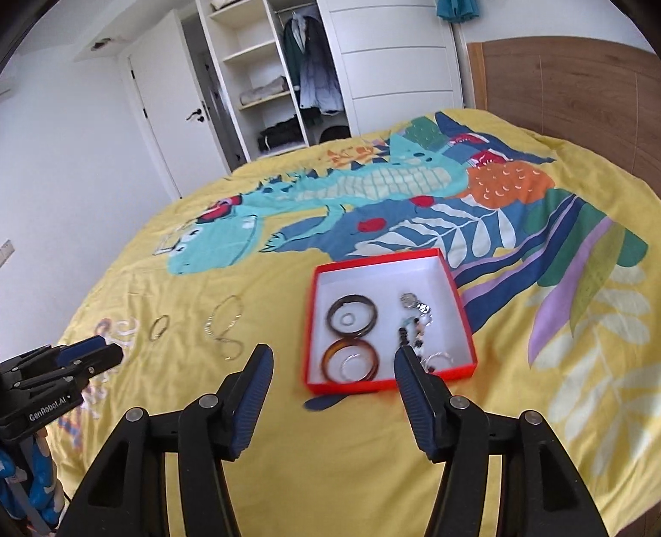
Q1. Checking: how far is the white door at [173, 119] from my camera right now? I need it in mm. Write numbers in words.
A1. one thousand six hundred sixteen millimetres

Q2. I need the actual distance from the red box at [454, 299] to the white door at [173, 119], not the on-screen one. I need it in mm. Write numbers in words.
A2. two thousand three hundred eight millimetres

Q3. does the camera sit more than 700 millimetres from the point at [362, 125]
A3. yes

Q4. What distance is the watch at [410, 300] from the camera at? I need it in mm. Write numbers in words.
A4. three hundred sixty-seven millimetres

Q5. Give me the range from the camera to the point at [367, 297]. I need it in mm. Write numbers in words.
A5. three hundred ninety-seven millimetres

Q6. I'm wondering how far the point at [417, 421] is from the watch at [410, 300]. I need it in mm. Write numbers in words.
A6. three hundred six millimetres

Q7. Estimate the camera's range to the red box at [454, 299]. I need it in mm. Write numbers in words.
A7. three hundred twenty-nine millimetres

